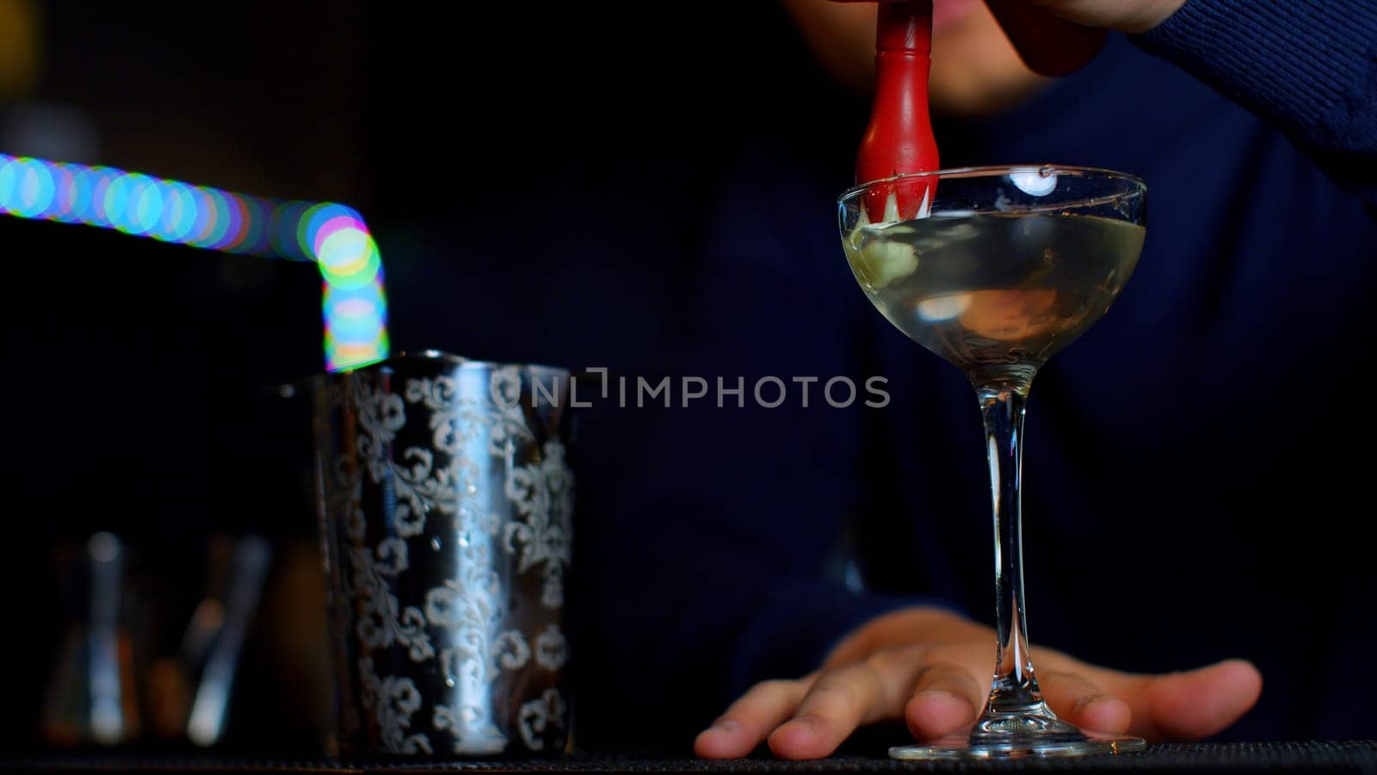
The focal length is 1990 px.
Need depth of the coupe cocktail glass from the camera. Use cm. No need to be exact. Write numbers in words.
Fifty-seven centimetres.

What is the longest dimension of the coupe cocktail glass, in cm? No need to be exact. Write numbers in words.
Sixteen centimetres.

